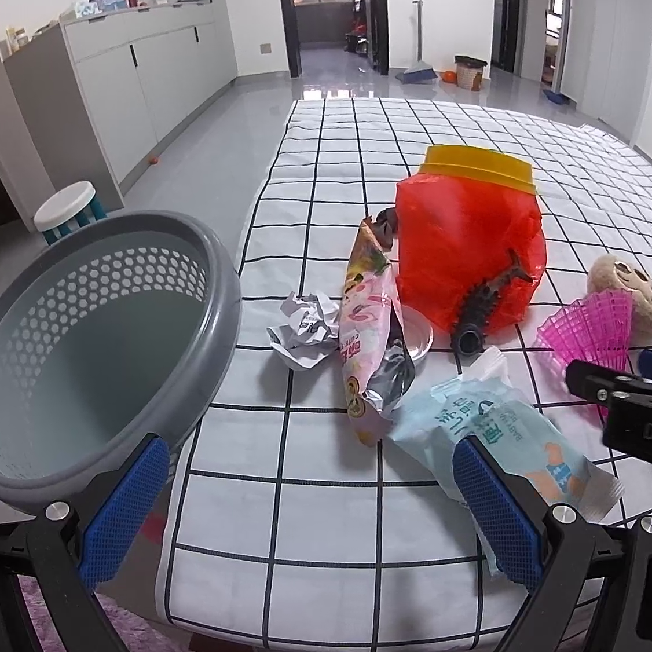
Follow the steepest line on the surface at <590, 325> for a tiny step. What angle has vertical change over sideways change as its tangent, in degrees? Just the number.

71

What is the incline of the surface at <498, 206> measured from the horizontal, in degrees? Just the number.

62

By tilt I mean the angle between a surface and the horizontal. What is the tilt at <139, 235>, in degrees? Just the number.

82

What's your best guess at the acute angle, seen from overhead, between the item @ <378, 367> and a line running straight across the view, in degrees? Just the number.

87

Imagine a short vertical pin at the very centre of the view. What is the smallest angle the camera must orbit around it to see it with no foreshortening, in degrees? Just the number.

51

